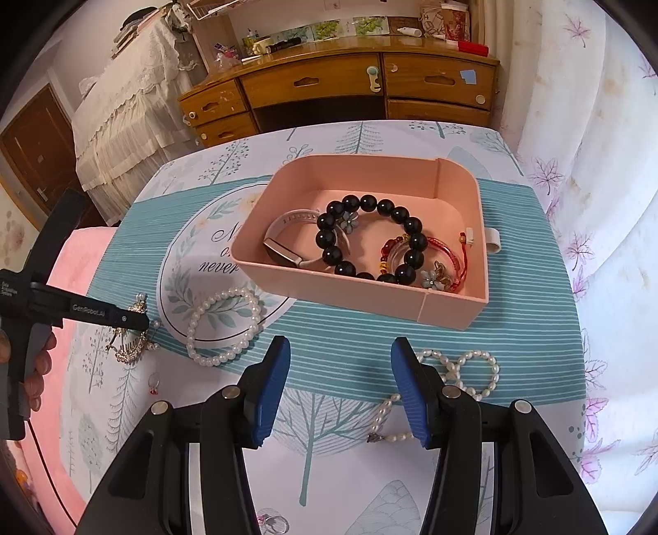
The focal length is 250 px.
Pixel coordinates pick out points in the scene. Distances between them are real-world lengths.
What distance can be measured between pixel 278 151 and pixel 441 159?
0.784 feet

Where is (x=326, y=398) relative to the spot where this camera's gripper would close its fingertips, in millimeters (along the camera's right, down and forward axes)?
(-10, 42, 29)

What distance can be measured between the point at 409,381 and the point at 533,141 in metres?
0.567

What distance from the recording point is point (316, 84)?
2.074 feet

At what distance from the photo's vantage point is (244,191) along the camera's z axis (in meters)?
0.286

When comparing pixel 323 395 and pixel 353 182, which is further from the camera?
pixel 353 182

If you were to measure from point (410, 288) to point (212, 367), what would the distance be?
0.541 feet

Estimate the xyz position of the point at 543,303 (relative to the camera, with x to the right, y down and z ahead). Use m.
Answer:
(0.168, 0.017, 0.159)

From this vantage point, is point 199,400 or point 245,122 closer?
point 199,400

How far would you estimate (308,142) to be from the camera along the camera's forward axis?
0.323 m

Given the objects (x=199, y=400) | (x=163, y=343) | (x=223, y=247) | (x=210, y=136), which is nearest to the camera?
(x=199, y=400)

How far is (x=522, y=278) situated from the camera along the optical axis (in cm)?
17.4

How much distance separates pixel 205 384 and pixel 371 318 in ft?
0.478

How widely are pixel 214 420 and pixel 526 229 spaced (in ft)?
0.907

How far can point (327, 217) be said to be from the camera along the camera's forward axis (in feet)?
0.631

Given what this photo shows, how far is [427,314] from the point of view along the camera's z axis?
0.157 m

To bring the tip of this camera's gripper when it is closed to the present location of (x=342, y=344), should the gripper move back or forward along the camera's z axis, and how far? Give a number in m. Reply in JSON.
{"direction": "forward", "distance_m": 0.047}

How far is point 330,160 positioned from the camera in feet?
0.721

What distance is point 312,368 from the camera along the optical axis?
170 millimetres

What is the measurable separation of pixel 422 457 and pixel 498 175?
0.293 metres

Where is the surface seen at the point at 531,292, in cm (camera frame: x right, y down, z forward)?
(15.9, 0.8, 16.6)

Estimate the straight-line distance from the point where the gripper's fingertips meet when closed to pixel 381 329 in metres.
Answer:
0.055

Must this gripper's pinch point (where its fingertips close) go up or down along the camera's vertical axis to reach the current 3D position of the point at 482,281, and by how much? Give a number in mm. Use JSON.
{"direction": "up", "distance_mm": 37}

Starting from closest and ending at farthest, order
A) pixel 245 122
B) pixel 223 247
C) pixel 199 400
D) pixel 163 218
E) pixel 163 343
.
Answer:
pixel 199 400 < pixel 163 343 < pixel 223 247 < pixel 163 218 < pixel 245 122

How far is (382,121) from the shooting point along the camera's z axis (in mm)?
326

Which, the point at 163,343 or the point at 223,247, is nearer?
the point at 163,343

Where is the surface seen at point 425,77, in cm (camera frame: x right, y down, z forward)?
(24.9, -59.9, 52.8)
